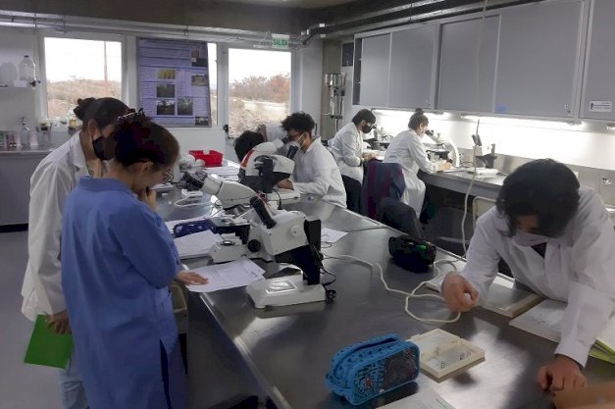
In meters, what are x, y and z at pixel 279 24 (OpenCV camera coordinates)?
(-0.37, -2.35, 6.75)

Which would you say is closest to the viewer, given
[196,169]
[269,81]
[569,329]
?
[569,329]

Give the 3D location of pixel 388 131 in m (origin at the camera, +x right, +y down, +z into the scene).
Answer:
(0.99, -0.88, 6.29)

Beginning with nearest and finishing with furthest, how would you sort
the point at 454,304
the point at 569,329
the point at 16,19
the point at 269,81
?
the point at 569,329 < the point at 454,304 < the point at 16,19 < the point at 269,81

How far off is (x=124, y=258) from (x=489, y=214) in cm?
112

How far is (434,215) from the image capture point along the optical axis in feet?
16.9

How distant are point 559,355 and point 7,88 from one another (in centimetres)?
568

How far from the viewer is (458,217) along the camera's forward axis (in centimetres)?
508

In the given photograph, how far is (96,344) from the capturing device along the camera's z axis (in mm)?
1463

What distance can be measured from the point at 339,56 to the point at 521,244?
18.9 feet

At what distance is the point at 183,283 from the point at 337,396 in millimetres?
856

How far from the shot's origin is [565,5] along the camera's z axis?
12.3 ft

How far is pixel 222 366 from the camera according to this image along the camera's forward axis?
221cm

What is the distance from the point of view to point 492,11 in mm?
4316

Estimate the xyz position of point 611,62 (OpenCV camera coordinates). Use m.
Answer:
(2.06, -0.96, 3.50)

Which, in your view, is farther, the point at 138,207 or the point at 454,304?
the point at 454,304

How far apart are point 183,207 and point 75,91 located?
3.61 meters

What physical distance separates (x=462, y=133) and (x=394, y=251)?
11.3ft

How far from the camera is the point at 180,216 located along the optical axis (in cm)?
289

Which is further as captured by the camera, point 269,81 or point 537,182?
point 269,81

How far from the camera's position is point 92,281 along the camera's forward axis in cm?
142

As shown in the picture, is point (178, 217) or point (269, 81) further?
point (269, 81)

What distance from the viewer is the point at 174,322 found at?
159 centimetres
